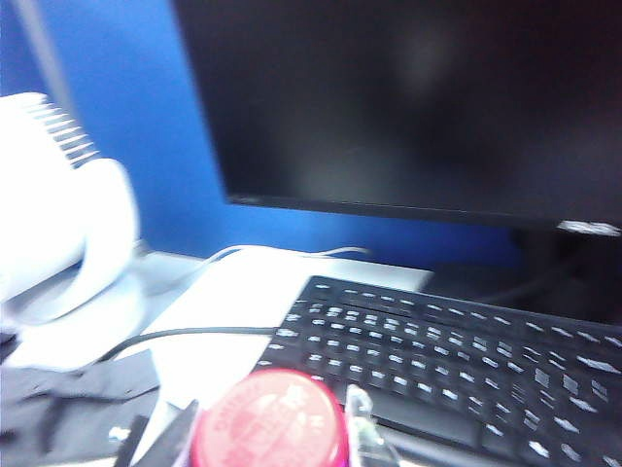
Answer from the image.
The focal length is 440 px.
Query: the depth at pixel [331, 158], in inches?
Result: Roughly 14 inches.
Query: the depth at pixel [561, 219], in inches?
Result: Roughly 13 inches.
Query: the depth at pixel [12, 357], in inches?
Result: Roughly 18 inches.
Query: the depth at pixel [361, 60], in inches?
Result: Roughly 12 inches.
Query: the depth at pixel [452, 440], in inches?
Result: Roughly 12 inches.
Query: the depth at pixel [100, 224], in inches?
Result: Roughly 18 inches.
